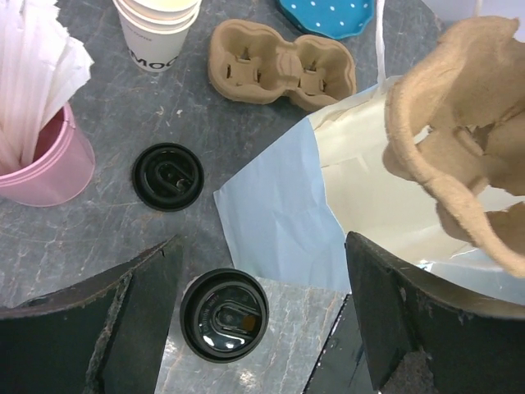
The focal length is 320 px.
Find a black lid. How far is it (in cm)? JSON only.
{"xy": [168, 172], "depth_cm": 40.2}
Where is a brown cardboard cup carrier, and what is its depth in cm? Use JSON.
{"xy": [465, 92], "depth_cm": 15.8}
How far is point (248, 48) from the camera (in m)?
0.45
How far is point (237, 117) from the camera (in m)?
0.46
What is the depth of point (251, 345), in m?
0.31
